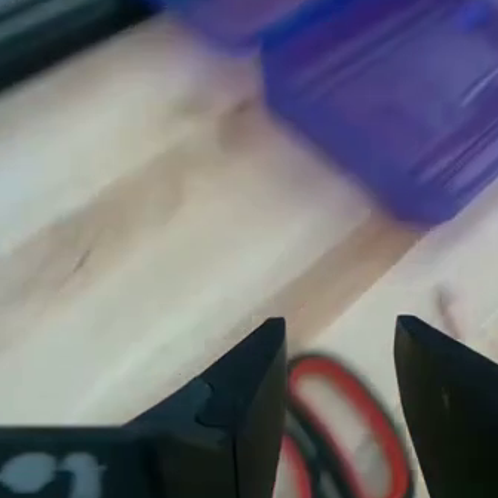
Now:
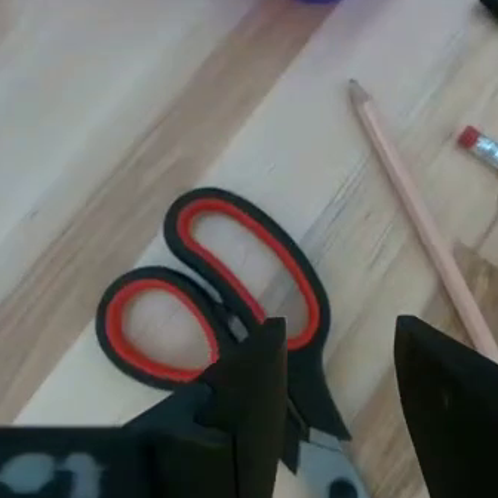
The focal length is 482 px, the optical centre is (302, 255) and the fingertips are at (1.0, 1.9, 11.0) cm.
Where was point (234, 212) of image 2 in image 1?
[334, 374]
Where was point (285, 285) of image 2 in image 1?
[373, 448]
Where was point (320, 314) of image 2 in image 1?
[405, 482]
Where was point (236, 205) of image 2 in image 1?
[336, 368]
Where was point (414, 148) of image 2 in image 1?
[490, 347]
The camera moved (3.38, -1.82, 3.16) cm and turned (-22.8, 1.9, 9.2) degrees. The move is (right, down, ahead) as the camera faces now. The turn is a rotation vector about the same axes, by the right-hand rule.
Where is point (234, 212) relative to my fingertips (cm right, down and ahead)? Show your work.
Same point in image 1: (334, 374)
Lens distortion: small
With the camera's turn undone = (334, 374) rotated by (22.8, -1.9, -9.2) degrees = (320, 175)
Parallax in x = 320 - 234 = 86 px
Pixels from centre = 320 - 302 = 18 px
Depth = (focal length * move right - pixels from centre * move ahead) / parallax = (482 * 3.38 - 18 * 3.16) / 86 = (1629.16 - 56.88) / 86 = 1572.28 / 86 = 18.3 cm
Right of the camera = (x - centre x) * depth / focal length = (234 - 302) * 18.3 / 482 = -2.6 cm
Down from the camera = (y - centre y) * depth / focal length = (212 - 255) * 18.3 / 482 = -1.6 cm
From the fingertips = (right, down, depth) - fingertips = (-2.6, -1.6, 18.3) - (1.0, 1.9, 11.0) = (-3.6, -3.5, 7.3) cm
Would closing now pinch that exact spot? no
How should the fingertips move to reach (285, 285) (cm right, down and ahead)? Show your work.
Same point in image 1: (373, 448)
Lens distortion: small
With the camera's turn undone = (373, 448) rotated by (22.8, -1.9, -9.2) degrees = (365, 236)
Parallax in x = 365 - 285 = 80 px
Pixels from centre = 365 - 302 = 63 px
Depth = (focal length * move right - pixels from centre * move ahead) / parallax = (482 * 3.38 - 63 * 3.16) / 80 = (1629.16 - 199.08) / 80 = 1430.08 / 80 = 17.9 cm
Right of the camera = (x - centre x) * depth / focal length = (285 - 302) * 17.9 / 482 = -0.6 cm
Down from the camera = (y - centre y) * depth / focal length = (285 - 255) * 17.9 / 482 = 1.1 cm
From the fingertips = (right, down, depth) - fingertips = (-0.6, 1.1, 17.9) - (1.0, 1.9, 11.0) = (-1.6, -0.8, 6.9) cm
Would closing now pinch that exact spot? no
